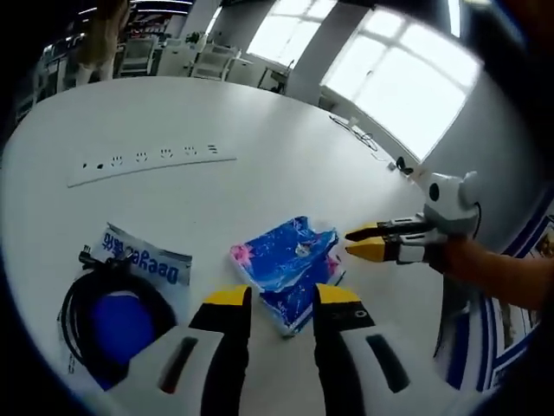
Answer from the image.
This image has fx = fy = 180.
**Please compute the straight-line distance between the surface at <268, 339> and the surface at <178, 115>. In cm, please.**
43.1

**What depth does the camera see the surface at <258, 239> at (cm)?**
21.2

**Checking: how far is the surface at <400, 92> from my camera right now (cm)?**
150.5

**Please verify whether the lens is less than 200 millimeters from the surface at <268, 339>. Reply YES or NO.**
YES.

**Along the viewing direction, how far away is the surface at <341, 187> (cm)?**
41.4

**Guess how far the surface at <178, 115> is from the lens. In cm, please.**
32.0

